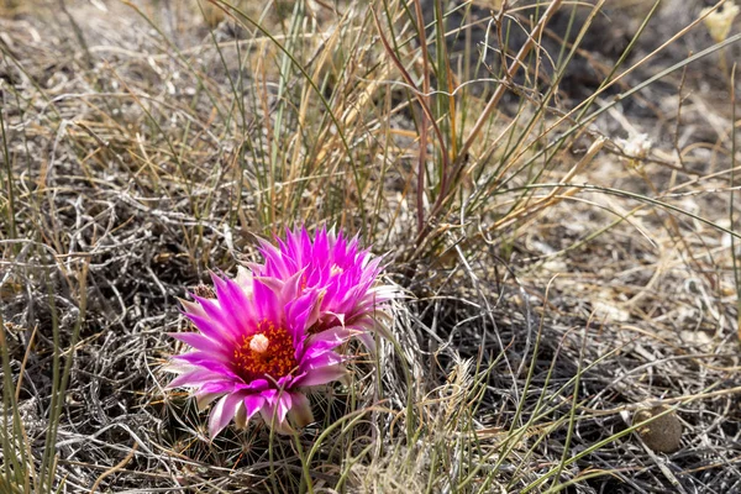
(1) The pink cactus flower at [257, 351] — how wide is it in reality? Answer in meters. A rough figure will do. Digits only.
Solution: 0.05
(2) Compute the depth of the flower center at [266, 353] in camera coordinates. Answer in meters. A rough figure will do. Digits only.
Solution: 0.33
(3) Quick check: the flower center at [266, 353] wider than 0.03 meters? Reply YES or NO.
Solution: NO
